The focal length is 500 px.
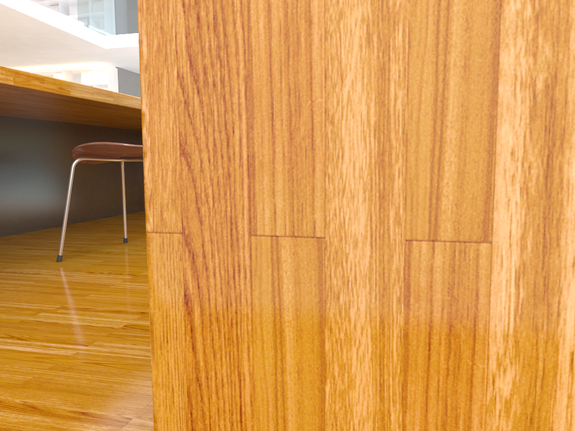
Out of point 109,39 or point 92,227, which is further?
point 109,39

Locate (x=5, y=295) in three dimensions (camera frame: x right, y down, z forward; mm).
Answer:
(-721, 205, 1275)

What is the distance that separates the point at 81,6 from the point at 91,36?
0.94m

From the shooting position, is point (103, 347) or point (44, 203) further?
point (44, 203)

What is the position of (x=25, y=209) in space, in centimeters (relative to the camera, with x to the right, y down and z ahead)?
(-128, -3, 243)

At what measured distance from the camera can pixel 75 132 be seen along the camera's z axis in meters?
2.78

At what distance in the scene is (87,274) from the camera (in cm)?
151

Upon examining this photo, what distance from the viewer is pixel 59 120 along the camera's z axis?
257 centimetres

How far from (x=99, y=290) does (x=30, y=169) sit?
144 centimetres

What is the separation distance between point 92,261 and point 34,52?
884 centimetres

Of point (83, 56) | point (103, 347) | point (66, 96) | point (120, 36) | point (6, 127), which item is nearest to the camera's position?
point (103, 347)

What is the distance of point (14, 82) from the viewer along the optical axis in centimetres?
143

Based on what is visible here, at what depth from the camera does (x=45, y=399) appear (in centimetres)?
71

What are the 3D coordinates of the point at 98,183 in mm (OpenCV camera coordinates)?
(-1135, -191, 2991)

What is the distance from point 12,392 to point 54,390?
6 centimetres

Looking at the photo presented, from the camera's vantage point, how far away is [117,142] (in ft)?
10.4

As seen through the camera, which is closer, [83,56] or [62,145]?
[62,145]

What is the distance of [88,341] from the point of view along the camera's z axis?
0.94 metres

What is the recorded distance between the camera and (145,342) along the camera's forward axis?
3.06 feet

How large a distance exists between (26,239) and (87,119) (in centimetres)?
68

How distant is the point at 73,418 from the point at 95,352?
237 millimetres

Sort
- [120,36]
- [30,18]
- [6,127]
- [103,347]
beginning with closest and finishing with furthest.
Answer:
[103,347], [6,127], [30,18], [120,36]

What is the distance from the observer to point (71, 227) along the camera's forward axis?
2.64 metres
